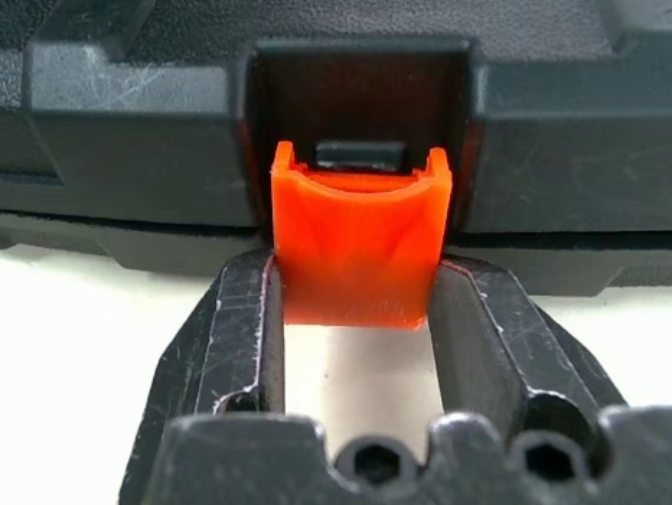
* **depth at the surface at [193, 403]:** 6.1 centimeters
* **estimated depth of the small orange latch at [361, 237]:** 8.9 centimeters
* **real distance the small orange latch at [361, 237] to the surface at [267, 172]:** 2.2 centimeters
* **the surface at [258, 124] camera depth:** 9.2 centimeters
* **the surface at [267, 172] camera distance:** 9.9 centimeters
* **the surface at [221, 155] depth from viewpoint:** 9.1 centimeters
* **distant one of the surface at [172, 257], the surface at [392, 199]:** The surface at [172, 257]
